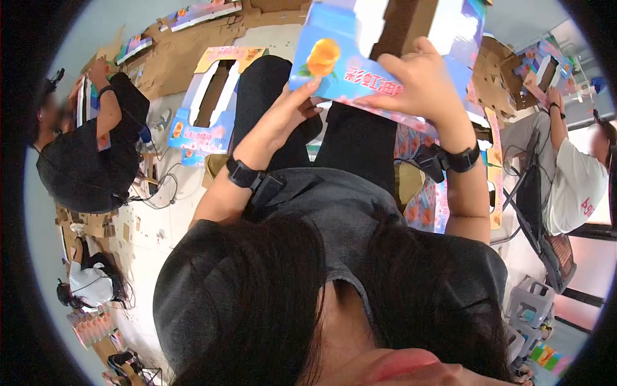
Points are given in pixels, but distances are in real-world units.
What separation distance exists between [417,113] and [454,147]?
2.73 inches

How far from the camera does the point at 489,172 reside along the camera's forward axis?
0.541 meters

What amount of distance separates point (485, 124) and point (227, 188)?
2.870ft

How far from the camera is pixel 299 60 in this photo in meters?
0.210

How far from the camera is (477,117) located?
0.532 m

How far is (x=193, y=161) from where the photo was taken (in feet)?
1.943

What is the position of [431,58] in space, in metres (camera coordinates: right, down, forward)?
(0.127, -0.156, 0.168)

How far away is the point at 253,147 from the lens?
0.268 m

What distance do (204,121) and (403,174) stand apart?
59.7 centimetres

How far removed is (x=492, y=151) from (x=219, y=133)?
3.156 ft

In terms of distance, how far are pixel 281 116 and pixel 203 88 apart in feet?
1.559

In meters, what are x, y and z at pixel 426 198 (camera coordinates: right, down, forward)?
(0.333, 0.026, 0.583)

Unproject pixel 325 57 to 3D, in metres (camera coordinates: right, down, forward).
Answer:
(0.001, -0.167, 0.206)

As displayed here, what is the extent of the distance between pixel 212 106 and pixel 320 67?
0.456 meters

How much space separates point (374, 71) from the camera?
21.3 centimetres

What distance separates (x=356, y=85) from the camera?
0.754 feet

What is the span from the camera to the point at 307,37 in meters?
0.190

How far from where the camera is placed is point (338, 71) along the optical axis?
0.219m
